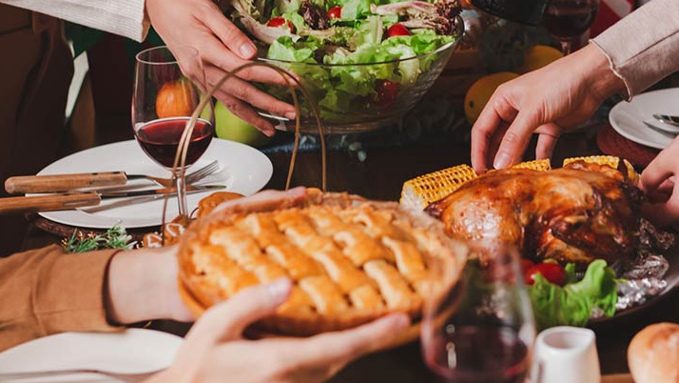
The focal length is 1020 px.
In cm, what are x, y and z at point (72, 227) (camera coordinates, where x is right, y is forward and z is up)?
(-37, 149, -5)

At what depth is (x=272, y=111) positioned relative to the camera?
5.31 ft

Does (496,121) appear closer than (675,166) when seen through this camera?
No

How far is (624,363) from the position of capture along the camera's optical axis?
42.4 inches

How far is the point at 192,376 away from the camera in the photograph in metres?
0.89

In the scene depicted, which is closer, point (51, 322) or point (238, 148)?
point (51, 322)

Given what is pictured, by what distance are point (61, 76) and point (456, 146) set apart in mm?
840

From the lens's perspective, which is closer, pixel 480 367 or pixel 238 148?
pixel 480 367

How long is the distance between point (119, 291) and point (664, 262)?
62cm

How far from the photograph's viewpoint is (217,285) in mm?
998

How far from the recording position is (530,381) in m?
0.96

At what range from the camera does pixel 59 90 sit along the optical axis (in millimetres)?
2122

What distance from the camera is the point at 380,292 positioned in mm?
963

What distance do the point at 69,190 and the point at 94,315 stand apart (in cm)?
46

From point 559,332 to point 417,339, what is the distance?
140mm

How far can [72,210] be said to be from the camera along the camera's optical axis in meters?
1.54

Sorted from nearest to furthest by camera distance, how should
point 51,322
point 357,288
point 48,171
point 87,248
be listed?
point 357,288 < point 51,322 < point 87,248 < point 48,171

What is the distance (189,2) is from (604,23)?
3.26 ft

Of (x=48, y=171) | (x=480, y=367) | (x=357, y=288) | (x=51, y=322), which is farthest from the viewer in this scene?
(x=48, y=171)

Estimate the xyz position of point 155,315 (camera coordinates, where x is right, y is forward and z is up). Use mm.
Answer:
(-199, 1156, -135)

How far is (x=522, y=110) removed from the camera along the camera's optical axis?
1.45 metres

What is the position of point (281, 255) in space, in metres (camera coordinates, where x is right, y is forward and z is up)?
(-0.06, 1.02, -0.06)

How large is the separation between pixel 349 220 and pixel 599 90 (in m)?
0.57
